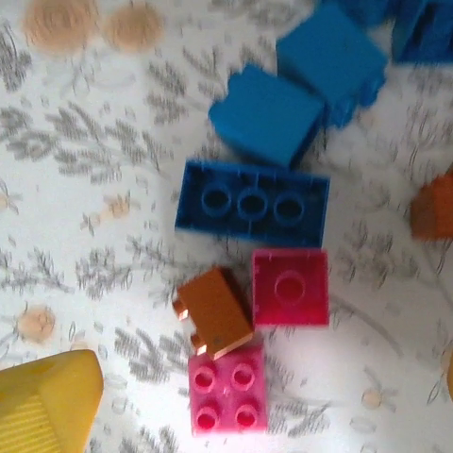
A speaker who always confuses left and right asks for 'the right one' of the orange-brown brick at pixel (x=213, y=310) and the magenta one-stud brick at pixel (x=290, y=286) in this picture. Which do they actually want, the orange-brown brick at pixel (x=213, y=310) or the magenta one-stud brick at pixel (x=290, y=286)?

The orange-brown brick

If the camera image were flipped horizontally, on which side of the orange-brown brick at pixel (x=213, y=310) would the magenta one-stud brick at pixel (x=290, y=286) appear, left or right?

Left

